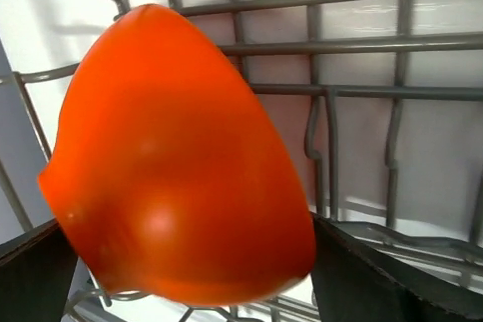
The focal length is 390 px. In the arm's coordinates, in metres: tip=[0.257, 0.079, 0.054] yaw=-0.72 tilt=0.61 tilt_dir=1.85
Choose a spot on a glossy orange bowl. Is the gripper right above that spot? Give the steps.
Glossy orange bowl: pixel (172, 187)
Spot straight below the gripper: (193, 224)
Offset right in the picture ≈ 0.015 m, ignoring height (the point only appears left of the landing spot because of the viewpoint)
Offset up in the picture ≈ 0.039 m
Picture right, in the arm's axes = (cos(yaw), sin(yaw)) = (cos(-0.72), sin(-0.72)) = (0.752, -0.659)
Picture up, in the arm's axes = (-sin(yaw), cos(yaw)) = (0.659, 0.752)
Move = offset right · picture right + offset up · picture up = 0.015 · (0.752, -0.659) + 0.039 · (0.659, 0.752) = (0.037, 0.019) m
Target = tip + move = (0.257, 0.079) + (0.037, 0.019) = (0.294, 0.098) m
Distance to move = √(0.037² + 0.019²) = 0.042 m
Lined up (within 0.02 m)? 0.042 ≥ 0.02, so no
